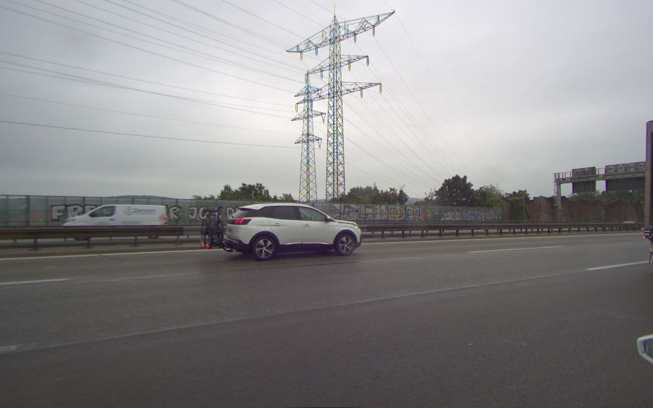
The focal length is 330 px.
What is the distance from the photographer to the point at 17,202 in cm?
2525

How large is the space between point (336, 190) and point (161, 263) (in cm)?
5676

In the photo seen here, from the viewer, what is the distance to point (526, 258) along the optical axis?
1027 cm

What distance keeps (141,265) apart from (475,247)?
1154 cm

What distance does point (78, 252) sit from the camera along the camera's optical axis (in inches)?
396

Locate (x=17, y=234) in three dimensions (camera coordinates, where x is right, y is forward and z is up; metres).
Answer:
(-9.20, 9.90, -0.81)

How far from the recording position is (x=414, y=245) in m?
13.4

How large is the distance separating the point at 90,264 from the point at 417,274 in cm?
794

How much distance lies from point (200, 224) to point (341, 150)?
59.7 meters

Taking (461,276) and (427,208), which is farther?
(427,208)

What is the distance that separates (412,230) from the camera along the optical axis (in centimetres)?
1878

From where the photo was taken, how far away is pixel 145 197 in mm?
29173

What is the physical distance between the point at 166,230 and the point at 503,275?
806 cm

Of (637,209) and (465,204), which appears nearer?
(637,209)

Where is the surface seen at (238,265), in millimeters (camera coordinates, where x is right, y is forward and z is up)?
(-2401, 8869, -1501)

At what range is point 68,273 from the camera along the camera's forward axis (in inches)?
287

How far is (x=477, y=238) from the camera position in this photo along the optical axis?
17019 millimetres

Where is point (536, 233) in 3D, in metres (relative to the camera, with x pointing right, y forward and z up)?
(13.29, 21.40, -1.66)

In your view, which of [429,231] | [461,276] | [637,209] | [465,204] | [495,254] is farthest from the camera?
[465,204]

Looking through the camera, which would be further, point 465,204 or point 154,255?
point 465,204

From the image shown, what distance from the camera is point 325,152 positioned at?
66.1m

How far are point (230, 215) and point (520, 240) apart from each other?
14.4 m

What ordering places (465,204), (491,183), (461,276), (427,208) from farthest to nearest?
(491,183) > (465,204) > (427,208) > (461,276)
